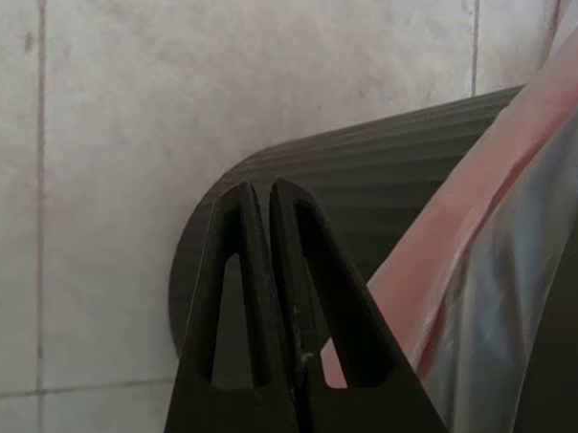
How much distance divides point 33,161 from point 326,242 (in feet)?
0.904

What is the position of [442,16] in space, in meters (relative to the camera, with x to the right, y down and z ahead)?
(0.105, -0.141, 0.460)

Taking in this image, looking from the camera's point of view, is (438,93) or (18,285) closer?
(18,285)

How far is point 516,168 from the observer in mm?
140

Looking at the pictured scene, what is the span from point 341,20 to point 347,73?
0.034 metres

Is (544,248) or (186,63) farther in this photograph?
(186,63)

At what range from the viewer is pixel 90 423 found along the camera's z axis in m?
0.354

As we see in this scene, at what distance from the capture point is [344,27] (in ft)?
1.393

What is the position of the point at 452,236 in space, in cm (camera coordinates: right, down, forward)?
(3.4, 0.4, 14.0)

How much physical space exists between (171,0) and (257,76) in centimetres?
7.0

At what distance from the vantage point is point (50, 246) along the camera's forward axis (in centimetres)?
34.2

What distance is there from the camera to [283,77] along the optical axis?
0.406 m

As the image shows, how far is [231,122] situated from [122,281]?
11.9 cm

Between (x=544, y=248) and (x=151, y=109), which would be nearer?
(x=544, y=248)

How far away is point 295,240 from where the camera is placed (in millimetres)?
103

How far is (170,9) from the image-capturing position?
369 millimetres

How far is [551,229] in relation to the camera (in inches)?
4.91
